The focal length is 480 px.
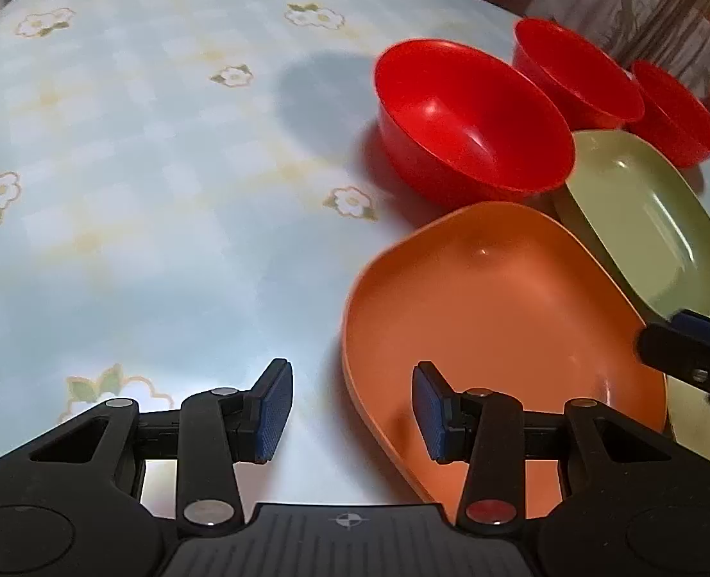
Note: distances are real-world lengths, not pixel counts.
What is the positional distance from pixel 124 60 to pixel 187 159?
0.100 metres

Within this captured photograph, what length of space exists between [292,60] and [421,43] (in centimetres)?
8.7

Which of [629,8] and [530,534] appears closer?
[530,534]

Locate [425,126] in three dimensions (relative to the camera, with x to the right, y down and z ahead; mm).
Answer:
(43, -97, 276)

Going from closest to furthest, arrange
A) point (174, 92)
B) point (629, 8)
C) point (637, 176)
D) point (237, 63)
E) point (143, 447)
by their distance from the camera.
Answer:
point (143, 447), point (174, 92), point (237, 63), point (637, 176), point (629, 8)

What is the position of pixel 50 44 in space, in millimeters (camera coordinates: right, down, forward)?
(-203, -157, 239)

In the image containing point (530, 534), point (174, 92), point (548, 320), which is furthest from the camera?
point (174, 92)

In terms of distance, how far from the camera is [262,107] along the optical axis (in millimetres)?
254

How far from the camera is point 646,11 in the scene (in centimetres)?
44.4

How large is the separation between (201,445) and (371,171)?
19.7cm

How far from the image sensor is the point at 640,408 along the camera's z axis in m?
0.189

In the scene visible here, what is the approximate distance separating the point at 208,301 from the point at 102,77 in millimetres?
163

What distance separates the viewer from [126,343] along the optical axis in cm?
17.1

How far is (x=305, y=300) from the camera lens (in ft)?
0.659

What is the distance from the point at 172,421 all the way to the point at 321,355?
0.099 metres

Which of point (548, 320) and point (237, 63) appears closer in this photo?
point (548, 320)

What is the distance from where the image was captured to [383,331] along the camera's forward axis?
0.191 meters

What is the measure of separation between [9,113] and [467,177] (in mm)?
251

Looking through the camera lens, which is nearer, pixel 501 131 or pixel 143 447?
pixel 143 447

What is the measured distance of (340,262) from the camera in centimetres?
21.5

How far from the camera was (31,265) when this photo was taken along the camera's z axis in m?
0.172

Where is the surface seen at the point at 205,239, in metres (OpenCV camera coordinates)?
(-0.065, -0.021, 0.202)

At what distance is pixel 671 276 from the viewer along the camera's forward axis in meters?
0.279
